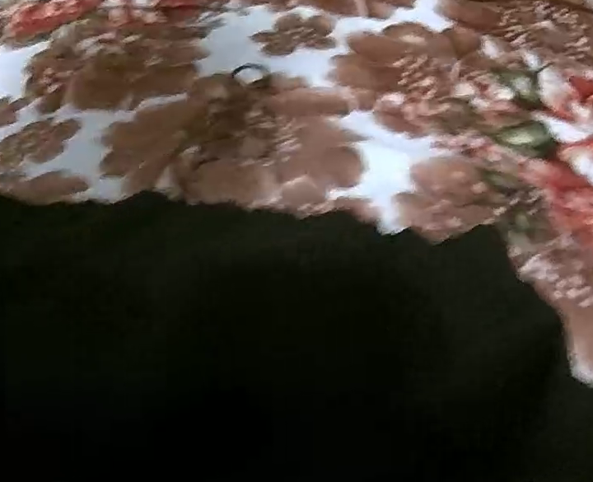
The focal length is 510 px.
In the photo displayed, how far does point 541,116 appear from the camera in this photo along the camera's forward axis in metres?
0.418

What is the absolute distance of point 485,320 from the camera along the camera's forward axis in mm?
222

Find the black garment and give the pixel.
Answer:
(165, 379)

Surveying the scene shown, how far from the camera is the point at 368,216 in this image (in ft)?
1.118

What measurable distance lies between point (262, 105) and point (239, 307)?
277 millimetres

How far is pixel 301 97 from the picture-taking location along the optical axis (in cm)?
44.2

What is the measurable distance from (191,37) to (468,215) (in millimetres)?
356

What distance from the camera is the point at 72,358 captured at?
0.185 meters

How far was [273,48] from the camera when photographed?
0.490 meters

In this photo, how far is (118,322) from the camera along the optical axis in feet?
0.642

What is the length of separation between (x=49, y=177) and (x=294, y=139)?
19.6 centimetres

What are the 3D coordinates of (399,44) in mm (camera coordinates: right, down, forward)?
(99, -198, 472)

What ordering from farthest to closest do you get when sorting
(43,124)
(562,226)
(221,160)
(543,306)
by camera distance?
1. (43,124)
2. (221,160)
3. (562,226)
4. (543,306)

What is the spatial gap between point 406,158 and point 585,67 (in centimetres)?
26.7

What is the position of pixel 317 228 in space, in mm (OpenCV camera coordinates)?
(10, -6, 241)

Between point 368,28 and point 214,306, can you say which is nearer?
point 214,306

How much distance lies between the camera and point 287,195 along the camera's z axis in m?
0.354

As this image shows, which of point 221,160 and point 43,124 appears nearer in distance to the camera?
point 221,160
